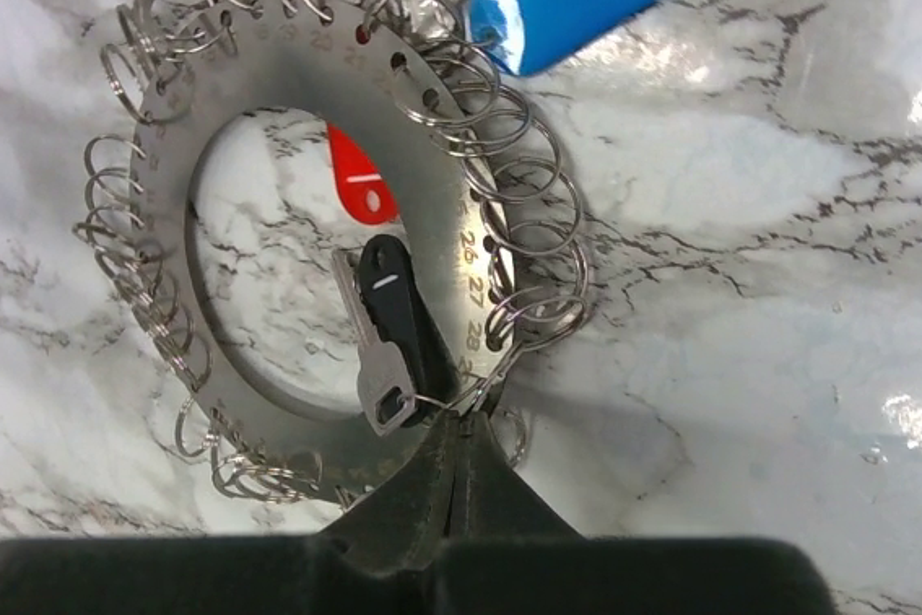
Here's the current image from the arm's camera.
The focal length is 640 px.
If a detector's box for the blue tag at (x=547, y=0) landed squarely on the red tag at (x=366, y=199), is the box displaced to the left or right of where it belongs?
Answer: left
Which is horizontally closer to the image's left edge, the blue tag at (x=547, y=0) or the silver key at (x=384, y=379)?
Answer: the silver key
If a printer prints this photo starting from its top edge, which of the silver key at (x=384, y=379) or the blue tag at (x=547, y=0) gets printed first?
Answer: the blue tag
